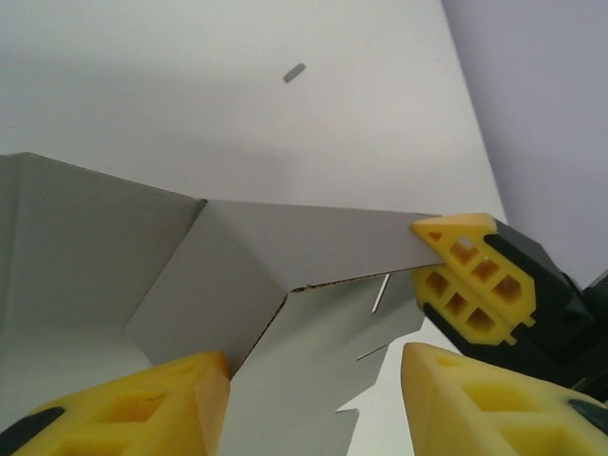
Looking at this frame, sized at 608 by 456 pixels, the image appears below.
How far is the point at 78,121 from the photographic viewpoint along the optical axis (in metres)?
0.232

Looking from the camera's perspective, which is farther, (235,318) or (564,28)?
(564,28)

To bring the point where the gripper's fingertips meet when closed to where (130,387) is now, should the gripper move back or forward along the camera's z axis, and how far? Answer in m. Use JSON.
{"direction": "back", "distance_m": 0.021}

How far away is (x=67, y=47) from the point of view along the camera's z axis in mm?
233

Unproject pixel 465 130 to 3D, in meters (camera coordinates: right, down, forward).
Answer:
(0.289, -0.171, 0.652)

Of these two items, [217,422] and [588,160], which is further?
[588,160]

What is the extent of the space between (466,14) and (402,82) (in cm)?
27.2

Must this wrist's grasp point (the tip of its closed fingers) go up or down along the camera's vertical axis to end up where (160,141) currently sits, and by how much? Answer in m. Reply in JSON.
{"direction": "up", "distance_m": 0.097}

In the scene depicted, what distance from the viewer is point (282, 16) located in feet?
1.226

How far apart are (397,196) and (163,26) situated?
0.315 metres

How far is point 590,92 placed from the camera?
57.3 centimetres

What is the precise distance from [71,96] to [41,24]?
0.148 ft

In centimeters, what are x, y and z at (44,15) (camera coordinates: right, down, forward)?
(-15.8, -13.0, 22.7)

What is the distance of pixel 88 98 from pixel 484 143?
2.201 feet

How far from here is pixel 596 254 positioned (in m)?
0.618

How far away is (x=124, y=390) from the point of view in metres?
0.071

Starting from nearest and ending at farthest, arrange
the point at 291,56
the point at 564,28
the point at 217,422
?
1. the point at 217,422
2. the point at 291,56
3. the point at 564,28

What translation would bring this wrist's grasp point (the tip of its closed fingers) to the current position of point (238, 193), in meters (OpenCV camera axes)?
(-0.053, -0.063, 0.214)

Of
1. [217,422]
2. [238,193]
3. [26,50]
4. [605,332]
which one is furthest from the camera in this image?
[238,193]

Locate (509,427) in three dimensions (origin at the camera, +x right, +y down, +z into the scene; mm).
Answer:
(32, 31, 57)

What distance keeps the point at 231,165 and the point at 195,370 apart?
0.243 metres

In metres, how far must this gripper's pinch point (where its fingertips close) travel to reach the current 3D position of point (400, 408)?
0.369

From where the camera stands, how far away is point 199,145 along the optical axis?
28.8 cm

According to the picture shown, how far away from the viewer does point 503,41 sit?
635mm

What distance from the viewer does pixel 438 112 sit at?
0.587 m

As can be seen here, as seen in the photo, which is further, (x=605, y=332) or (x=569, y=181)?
(x=569, y=181)

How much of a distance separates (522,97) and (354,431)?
0.606 metres
